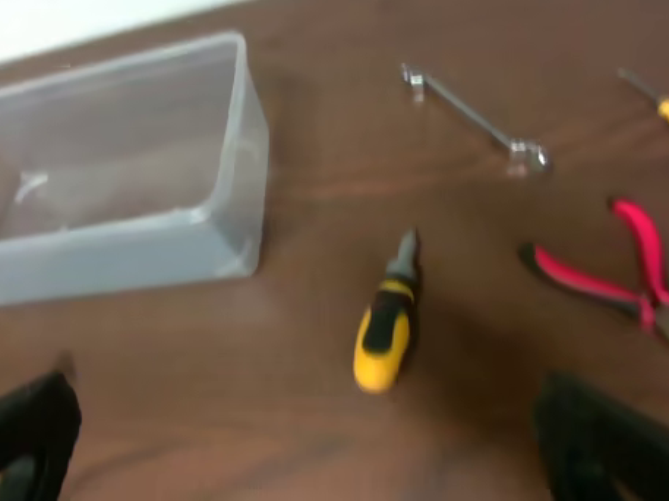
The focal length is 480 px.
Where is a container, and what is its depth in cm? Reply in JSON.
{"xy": [75, 186], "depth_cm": 48.8}
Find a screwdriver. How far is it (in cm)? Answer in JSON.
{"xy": [387, 324], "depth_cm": 28.6}
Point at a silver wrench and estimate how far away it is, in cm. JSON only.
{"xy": [530, 163], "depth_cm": 35.5}
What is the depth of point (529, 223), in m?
0.328
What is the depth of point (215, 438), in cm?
30.4
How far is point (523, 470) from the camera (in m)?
0.251
